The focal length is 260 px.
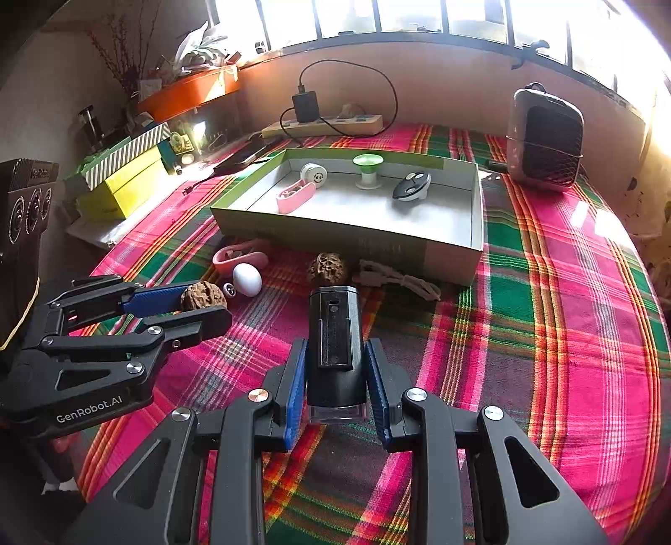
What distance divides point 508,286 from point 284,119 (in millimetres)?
635

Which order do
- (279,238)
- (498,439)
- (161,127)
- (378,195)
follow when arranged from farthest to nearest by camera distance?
1. (161,127)
2. (378,195)
3. (279,238)
4. (498,439)

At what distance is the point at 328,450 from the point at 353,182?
26.3 centimetres

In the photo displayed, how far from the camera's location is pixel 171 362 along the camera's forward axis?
158mm

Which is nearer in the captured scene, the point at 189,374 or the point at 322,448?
the point at 322,448

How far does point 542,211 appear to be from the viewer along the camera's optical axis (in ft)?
0.707

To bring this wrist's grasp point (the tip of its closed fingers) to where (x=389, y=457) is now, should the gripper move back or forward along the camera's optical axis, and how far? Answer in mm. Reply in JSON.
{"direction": "back", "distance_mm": 24}

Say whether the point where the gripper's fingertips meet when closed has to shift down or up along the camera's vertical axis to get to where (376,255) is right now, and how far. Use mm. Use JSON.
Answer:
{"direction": "up", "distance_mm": 55}

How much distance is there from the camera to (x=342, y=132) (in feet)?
1.404

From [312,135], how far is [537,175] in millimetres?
405

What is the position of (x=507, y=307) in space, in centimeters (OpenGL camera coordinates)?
(12.0, -1.8, -14.9)

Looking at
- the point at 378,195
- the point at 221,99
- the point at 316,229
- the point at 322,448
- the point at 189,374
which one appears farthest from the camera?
the point at 221,99

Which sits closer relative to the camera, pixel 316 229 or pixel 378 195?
pixel 316 229

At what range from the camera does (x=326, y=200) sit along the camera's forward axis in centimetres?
26.5

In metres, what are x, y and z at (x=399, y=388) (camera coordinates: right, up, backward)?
(0.023, -0.037, -0.083)

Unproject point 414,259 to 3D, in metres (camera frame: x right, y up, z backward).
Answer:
(0.055, 0.015, -0.170)

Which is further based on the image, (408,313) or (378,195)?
(378,195)

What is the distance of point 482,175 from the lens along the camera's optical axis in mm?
276

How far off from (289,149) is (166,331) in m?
0.281

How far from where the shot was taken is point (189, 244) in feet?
0.846

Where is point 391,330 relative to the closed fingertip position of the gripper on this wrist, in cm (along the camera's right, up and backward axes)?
(3.5, 0.6, -2.6)

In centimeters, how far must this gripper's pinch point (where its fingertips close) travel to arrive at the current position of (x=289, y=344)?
4.2

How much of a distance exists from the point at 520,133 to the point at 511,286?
0.208 metres

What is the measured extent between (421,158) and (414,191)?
58 mm

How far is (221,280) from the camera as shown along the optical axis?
0.208 metres

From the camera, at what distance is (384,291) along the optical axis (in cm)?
17.6

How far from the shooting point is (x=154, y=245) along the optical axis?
0.275 meters
